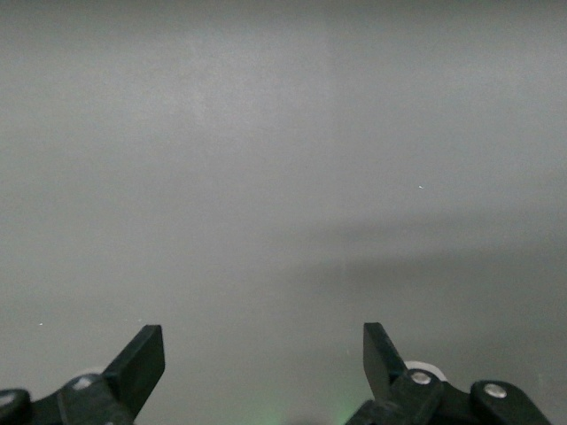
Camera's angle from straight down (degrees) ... 10
